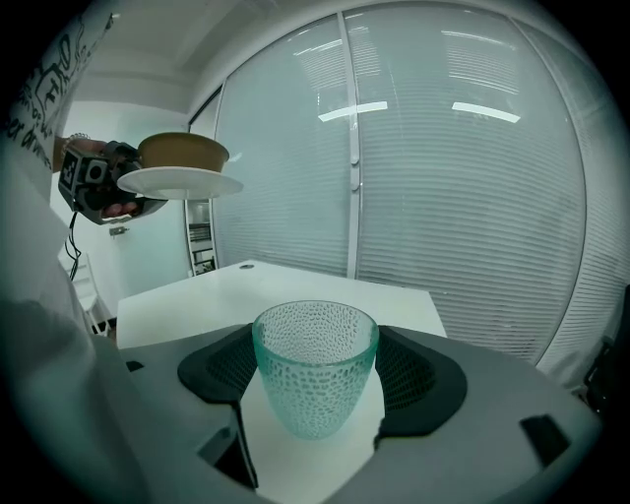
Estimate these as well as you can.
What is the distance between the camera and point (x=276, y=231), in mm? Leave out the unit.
747
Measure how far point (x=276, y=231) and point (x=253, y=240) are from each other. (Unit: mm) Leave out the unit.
194
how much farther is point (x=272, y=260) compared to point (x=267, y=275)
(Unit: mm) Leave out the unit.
251
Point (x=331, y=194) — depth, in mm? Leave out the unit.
580
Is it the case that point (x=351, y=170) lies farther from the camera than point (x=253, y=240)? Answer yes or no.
no
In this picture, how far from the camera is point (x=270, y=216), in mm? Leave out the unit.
748
